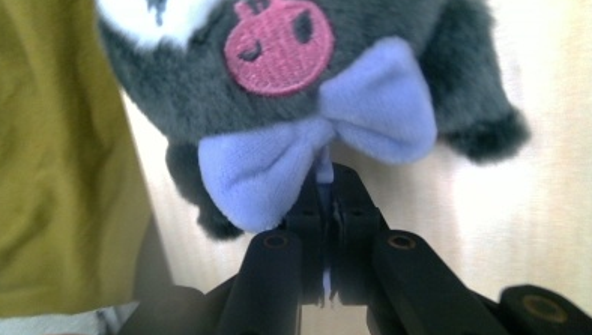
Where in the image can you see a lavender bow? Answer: (380, 102)
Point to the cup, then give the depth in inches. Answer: I can't see the cup here.
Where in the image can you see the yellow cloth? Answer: (39, 140)
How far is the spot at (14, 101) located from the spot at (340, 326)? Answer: 7.9 inches
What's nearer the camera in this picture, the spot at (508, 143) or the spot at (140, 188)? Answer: the spot at (508, 143)
